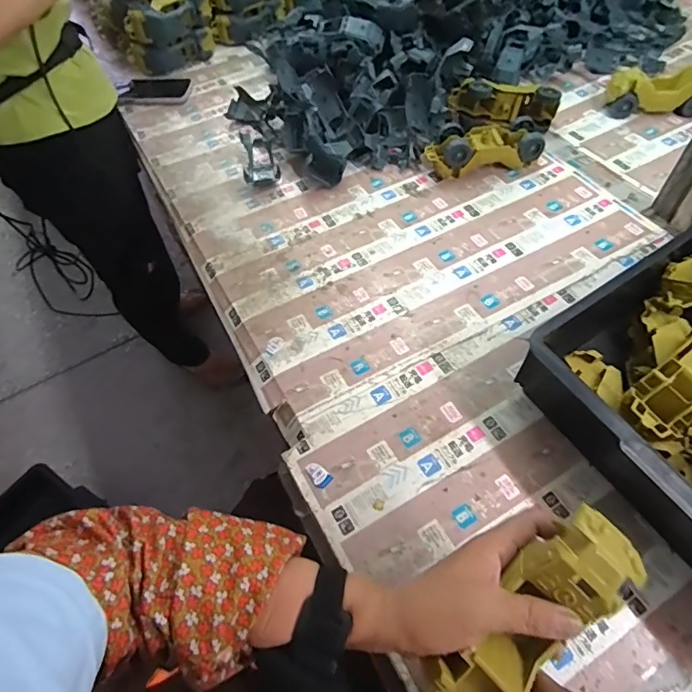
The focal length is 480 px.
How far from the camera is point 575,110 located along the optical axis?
2.680ft

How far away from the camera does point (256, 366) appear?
0.585m

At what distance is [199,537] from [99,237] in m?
0.799

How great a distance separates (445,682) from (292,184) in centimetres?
67.7

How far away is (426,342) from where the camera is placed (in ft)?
1.896

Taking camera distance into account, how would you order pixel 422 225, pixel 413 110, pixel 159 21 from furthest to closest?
pixel 159 21
pixel 413 110
pixel 422 225

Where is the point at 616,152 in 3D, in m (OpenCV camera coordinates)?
(0.427, -0.306, 0.752)

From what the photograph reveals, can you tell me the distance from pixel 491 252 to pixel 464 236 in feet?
0.152

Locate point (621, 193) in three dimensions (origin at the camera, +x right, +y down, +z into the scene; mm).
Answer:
(401, -221, 692)

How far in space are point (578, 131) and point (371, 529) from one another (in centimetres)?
71.9

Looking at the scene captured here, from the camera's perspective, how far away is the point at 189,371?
4.488 feet

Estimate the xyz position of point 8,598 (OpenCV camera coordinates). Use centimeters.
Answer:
(-18.2, 13.7, 25.7)

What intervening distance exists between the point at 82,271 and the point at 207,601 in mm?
886

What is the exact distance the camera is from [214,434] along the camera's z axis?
132.8cm

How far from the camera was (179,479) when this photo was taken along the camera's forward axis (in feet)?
4.226

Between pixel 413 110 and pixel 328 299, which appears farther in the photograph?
pixel 413 110

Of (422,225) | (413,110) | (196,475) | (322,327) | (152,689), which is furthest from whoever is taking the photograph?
(196,475)

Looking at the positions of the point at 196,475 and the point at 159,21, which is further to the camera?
the point at 196,475

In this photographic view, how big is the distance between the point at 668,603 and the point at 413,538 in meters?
0.228

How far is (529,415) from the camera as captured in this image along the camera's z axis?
1.718ft

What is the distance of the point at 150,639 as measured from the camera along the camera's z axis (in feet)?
1.080

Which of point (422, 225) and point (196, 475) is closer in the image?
point (422, 225)

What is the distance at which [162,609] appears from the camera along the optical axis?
12.58 inches
